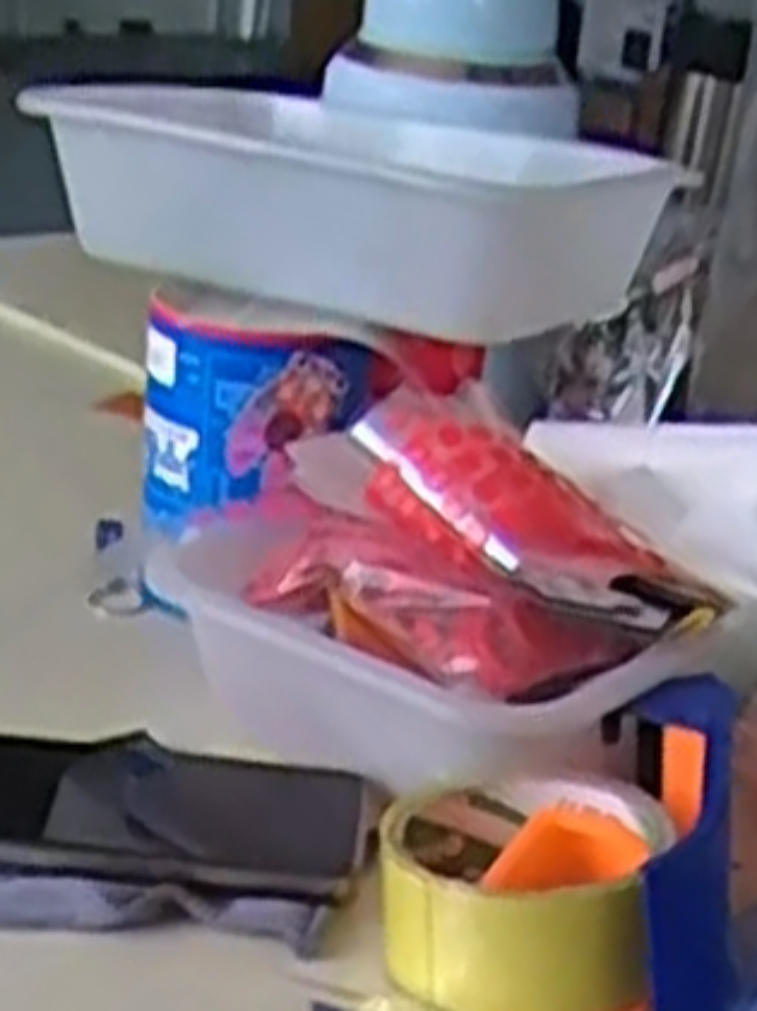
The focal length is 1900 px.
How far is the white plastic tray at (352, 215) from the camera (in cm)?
81.0
